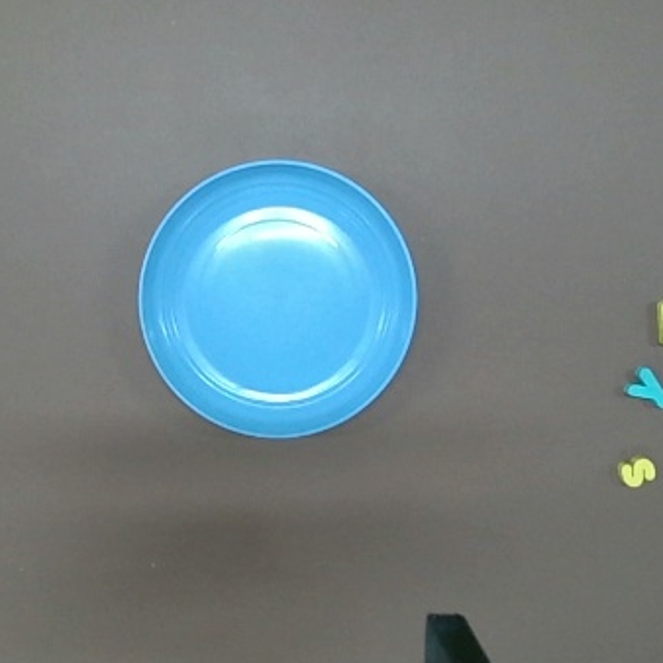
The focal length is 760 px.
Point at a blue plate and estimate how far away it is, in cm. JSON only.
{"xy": [279, 299], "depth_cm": 55.9}
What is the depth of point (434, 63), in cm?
54.1
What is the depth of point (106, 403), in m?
0.576
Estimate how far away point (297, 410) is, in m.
0.557
